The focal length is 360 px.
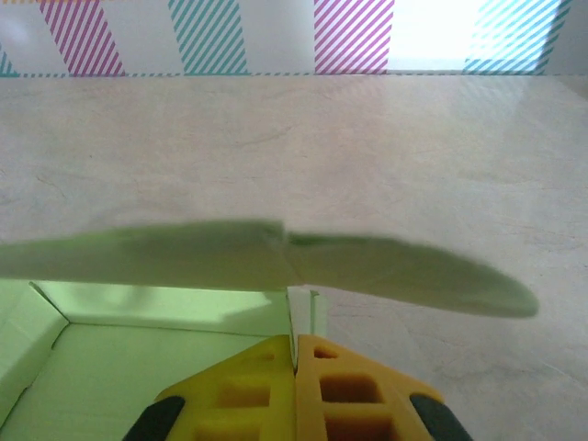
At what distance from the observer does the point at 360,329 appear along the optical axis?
0.635 feet

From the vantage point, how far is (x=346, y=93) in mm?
389

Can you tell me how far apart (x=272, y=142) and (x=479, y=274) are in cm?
20.1

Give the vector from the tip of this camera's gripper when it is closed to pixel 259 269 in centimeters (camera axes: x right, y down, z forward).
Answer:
(-2.0, -0.5, 13.4)

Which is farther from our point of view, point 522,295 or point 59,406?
point 522,295

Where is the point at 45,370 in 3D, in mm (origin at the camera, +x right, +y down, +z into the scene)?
(-126, 77, 185)

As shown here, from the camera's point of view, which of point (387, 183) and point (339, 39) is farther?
point (339, 39)

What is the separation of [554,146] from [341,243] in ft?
0.697

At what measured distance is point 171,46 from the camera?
0.455 meters

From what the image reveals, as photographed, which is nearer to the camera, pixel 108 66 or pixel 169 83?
pixel 169 83

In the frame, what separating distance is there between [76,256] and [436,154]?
0.285 meters

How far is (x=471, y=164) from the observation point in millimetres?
289

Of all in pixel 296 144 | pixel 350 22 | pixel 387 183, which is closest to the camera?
pixel 387 183

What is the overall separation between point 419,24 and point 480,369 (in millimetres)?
370

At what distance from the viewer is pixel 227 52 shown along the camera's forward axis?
450 mm

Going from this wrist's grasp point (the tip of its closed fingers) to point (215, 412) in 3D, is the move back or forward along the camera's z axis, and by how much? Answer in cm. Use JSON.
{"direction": "back", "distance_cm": 3.4}

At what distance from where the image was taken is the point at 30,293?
179 millimetres

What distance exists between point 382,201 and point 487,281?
8.7 cm

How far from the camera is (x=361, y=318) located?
0.651ft

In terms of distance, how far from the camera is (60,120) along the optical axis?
38.7cm

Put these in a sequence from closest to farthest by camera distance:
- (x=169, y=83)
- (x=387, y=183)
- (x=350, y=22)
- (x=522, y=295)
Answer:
(x=522, y=295) → (x=387, y=183) → (x=350, y=22) → (x=169, y=83)

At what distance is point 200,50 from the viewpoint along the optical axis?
1.487 ft

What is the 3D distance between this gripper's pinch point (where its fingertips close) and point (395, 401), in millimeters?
36

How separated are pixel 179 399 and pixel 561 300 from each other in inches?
8.57

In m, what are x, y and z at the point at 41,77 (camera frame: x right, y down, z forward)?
(-0.330, -0.192, 0.476)

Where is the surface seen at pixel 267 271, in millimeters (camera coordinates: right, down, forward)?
(-14, 31, 225)

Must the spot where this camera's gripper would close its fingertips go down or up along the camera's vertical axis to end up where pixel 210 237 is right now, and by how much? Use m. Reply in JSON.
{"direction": "up", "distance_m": 0.024}
